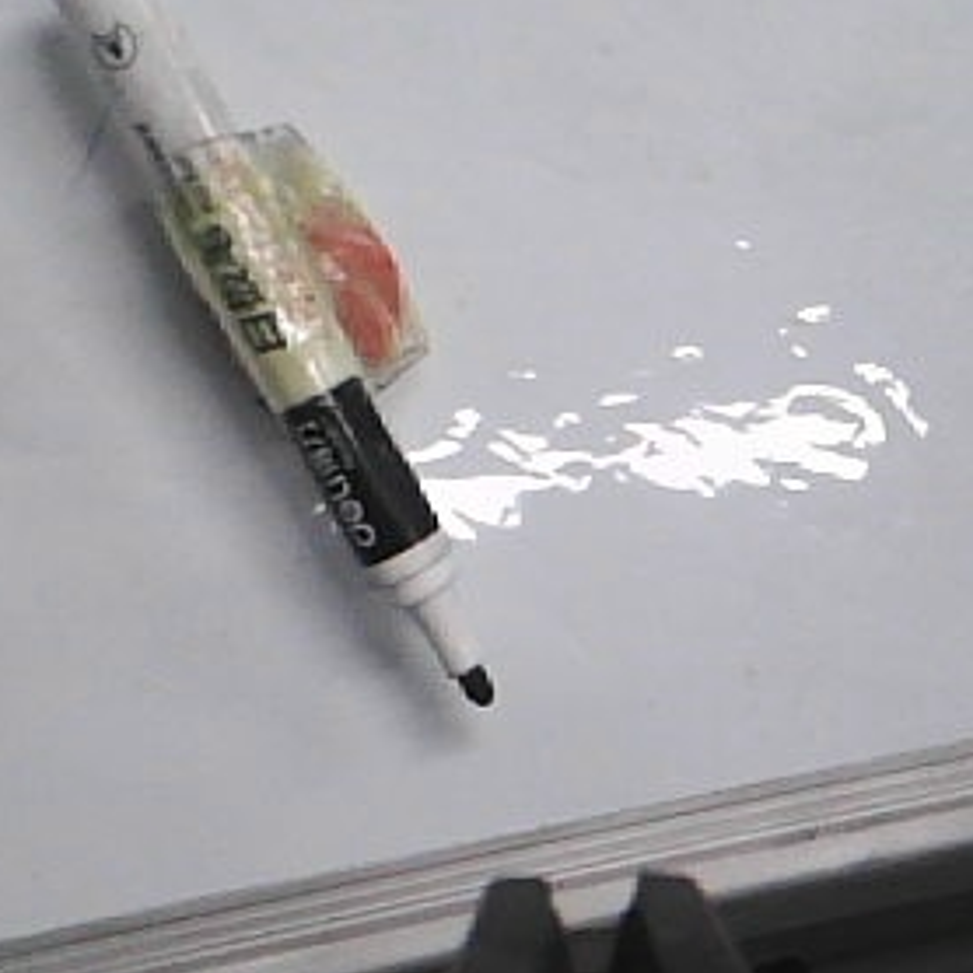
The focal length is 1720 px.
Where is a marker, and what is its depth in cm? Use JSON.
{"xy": [246, 257], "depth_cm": 25.2}
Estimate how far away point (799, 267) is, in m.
0.299
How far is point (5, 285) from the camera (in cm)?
27.2
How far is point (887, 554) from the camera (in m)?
0.306
